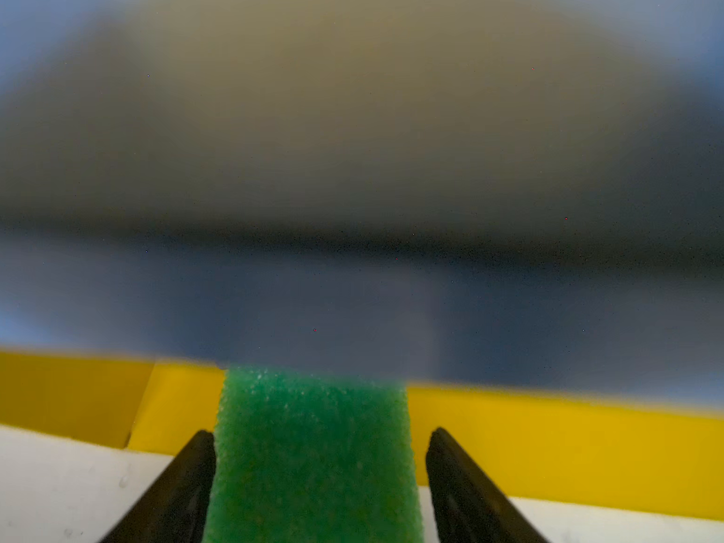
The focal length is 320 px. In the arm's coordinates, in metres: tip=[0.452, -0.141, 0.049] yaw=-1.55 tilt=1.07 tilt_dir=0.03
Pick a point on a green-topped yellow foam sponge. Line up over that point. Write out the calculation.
Green-topped yellow foam sponge: pixel (313, 467)
Where the gripper would land: (315, 438)
Error right in the picture: about 0.000 m
Error up in the picture: about -0.008 m
Picture right, in the arm's axes = (cos(yaw), sin(yaw)) = (cos(-1.55), sin(-1.55)) = (0.021, -1.000)
Picture up, in the arm's axes = (-sin(yaw), cos(yaw)) = (1.000, 0.021)
Move = error right * picture right + error up * picture up = 0.000 * (0.021, -1.000) + (-0.008) * (1.000, 0.021) = (-0.008, 0.000) m
Target = tip + move = (0.452, -0.141) + (-0.008, 0.000) = (0.444, -0.141) m
Length of the move = sqrt((-0.008)^2 + 0.000^2) = 0.008 m
Lined up already (within 0.02 m)? 0.008 < 0.02, so yes
